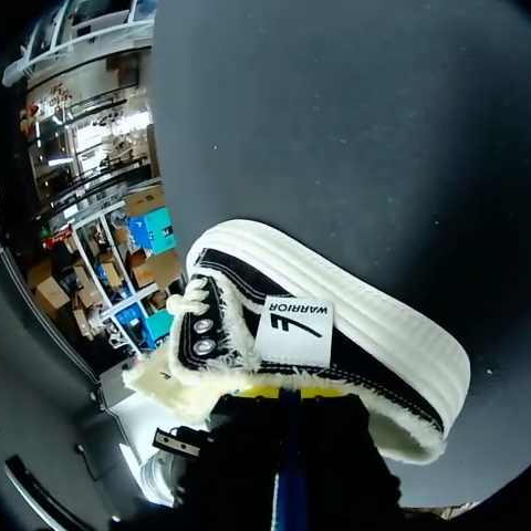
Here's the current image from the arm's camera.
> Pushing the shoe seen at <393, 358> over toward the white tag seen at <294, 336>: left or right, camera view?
Left
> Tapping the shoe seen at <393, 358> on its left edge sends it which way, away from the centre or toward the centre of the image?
Away from the centre
